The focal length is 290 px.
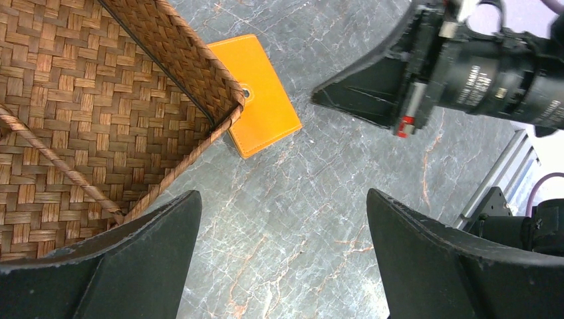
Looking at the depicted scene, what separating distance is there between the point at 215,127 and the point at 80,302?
196 millimetres

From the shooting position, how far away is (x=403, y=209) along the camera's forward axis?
0.109 m

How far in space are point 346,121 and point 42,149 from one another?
0.289 meters

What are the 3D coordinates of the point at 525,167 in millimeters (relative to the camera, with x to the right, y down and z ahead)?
(487, 15, 580)

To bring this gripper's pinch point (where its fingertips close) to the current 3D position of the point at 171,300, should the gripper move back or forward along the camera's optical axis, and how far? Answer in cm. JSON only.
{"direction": "back", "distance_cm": 3.8}

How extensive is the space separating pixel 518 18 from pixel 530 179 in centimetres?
31.5

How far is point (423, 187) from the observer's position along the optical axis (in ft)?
1.327

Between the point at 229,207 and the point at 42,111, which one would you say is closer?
the point at 42,111

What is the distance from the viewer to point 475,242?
0.258 ft

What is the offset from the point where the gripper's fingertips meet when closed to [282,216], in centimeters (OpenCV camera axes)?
(-0.2, 3.8, 13.7)

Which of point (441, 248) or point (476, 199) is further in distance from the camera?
point (476, 199)

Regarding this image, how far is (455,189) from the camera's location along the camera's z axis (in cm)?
44.4

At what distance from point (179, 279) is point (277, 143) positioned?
0.192 meters

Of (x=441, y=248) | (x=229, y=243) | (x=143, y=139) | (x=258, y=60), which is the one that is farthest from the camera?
(x=258, y=60)

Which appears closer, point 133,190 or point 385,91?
point 133,190

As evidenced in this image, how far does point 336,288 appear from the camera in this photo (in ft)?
0.999

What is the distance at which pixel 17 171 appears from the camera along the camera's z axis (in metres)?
0.190

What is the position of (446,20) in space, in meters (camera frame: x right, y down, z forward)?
(0.102, -0.089, 0.182)

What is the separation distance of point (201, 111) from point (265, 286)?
0.171 meters

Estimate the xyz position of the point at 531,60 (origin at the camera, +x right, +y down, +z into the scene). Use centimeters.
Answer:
(16.9, -6.9, 19.6)

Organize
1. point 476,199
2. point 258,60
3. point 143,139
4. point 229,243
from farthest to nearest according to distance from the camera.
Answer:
1. point 476,199
2. point 258,60
3. point 229,243
4. point 143,139

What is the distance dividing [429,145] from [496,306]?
1.353 feet

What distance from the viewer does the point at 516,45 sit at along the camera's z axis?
0.199 m

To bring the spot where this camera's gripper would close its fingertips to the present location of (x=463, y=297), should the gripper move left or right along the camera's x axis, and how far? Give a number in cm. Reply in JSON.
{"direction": "right", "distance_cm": 4.2}

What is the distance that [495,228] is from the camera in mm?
417

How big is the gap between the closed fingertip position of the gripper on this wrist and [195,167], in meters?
0.129

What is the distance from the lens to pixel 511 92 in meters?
0.203
